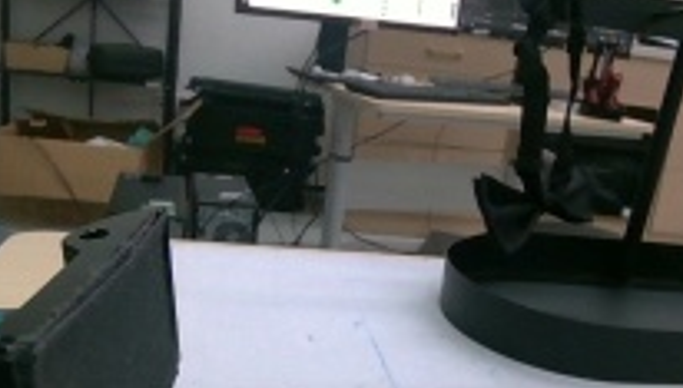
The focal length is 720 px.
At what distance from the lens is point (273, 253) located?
1.568ft

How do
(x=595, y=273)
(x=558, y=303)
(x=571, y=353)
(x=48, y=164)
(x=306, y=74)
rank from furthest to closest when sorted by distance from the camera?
(x=48, y=164), (x=306, y=74), (x=595, y=273), (x=558, y=303), (x=571, y=353)

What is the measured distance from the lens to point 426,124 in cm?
273.6

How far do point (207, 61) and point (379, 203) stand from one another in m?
1.412

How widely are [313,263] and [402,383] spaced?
0.155m

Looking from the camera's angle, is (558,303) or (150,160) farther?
(150,160)

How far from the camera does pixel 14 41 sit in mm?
2852

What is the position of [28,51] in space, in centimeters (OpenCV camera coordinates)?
(-118.0, -53.7, 278.7)

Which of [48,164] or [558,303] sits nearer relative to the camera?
[558,303]

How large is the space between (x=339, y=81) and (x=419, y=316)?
133.0cm

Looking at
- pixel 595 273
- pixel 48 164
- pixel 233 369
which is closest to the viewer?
pixel 233 369

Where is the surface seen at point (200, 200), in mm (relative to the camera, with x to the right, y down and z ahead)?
(-339, 17, 1768)

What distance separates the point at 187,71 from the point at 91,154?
845mm

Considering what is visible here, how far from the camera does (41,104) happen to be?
3079mm

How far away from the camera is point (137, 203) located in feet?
5.161

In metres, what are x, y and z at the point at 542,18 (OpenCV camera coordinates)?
(0.117, -0.102, 0.415)

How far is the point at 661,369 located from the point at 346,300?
172 mm

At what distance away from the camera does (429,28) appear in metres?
1.891

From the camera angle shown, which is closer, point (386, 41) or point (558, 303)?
point (558, 303)

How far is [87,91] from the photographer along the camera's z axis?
3081 mm

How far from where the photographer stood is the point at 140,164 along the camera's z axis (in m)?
2.408

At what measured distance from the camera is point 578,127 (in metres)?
1.669

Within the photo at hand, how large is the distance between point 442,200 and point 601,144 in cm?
113.8
